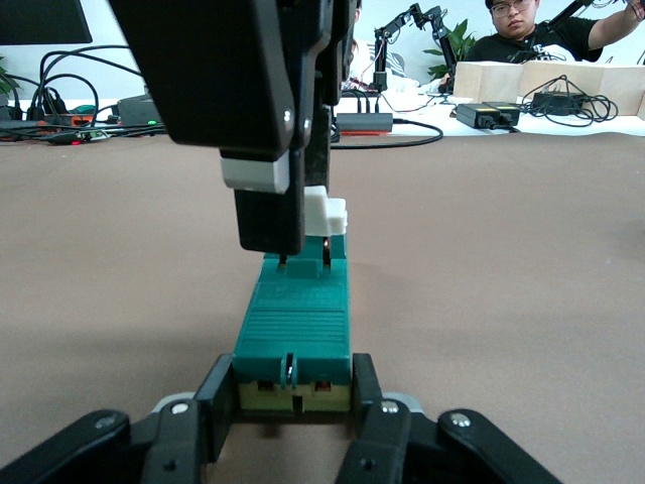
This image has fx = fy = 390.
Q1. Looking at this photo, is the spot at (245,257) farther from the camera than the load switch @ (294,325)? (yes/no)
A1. yes

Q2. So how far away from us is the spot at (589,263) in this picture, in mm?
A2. about 250 mm

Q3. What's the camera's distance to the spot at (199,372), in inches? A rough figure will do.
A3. about 7 in

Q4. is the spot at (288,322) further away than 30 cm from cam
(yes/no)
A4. no

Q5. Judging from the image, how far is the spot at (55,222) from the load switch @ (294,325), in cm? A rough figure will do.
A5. about 28 cm

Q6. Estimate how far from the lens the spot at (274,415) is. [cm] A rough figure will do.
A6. about 15 cm

